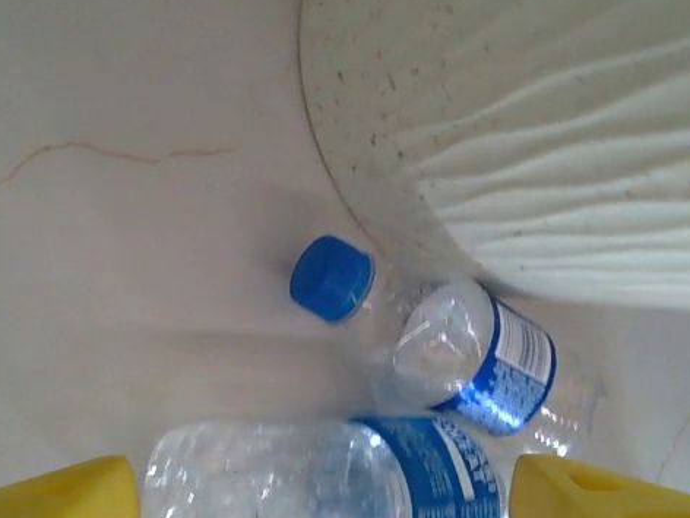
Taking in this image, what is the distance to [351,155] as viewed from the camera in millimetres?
238

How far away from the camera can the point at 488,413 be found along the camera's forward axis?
0.778ft

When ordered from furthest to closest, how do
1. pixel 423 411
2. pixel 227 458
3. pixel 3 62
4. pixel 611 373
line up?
1. pixel 611 373
2. pixel 423 411
3. pixel 227 458
4. pixel 3 62

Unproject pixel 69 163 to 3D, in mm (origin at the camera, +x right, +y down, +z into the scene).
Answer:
(-95, -33, 193)

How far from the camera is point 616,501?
0.074m

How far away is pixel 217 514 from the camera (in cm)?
21.4

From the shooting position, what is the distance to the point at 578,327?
1.184ft

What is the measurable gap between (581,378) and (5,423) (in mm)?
229

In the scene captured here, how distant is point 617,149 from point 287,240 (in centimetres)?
13.2

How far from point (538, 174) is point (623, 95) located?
3.7 centimetres

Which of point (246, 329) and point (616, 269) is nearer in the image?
point (616, 269)

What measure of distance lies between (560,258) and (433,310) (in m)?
0.051

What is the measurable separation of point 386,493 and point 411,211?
0.106 metres

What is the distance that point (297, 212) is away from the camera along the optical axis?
246mm

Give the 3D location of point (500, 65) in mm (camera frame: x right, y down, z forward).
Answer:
(44, -55, 166)

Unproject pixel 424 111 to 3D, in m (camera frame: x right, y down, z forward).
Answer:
(0.027, -0.050, 0.197)

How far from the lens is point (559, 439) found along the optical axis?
25.7 cm

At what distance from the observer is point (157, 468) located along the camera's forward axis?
0.202 m

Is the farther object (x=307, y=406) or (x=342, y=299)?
(x=307, y=406)

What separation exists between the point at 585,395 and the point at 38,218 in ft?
0.765

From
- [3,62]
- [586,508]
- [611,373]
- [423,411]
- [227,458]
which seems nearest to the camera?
[586,508]

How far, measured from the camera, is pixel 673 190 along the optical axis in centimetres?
15.2
